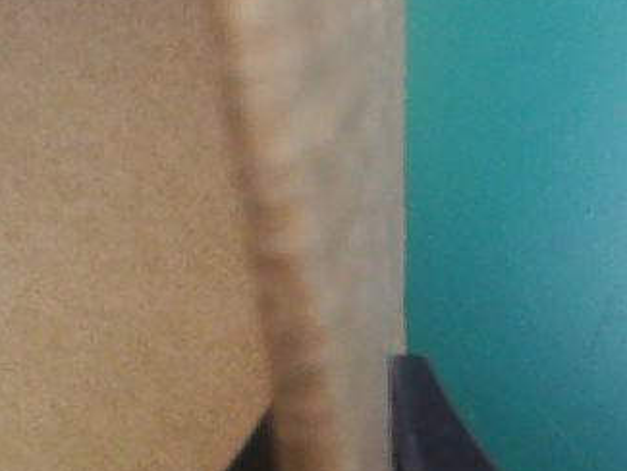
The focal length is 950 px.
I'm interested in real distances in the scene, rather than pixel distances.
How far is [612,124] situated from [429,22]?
0.108 metres

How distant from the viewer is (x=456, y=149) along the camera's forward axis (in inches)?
17.01

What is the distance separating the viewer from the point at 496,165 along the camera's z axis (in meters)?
0.421

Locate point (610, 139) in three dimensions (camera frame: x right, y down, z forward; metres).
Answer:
(0.127, -0.041, 0.403)

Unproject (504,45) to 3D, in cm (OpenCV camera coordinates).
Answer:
(8.9, -8.9, 43.9)

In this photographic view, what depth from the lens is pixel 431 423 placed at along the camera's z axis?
101mm

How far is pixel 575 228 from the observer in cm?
39.7

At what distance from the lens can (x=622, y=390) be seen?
0.369 metres

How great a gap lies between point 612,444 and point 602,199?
0.099 m

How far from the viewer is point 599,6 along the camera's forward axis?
1.394 feet

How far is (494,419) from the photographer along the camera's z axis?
387mm

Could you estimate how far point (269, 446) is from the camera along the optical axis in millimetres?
96

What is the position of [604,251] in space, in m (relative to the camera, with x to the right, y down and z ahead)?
(0.120, 0.007, 0.389)

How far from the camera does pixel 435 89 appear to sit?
44.8 centimetres

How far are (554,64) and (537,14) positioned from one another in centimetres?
2.9
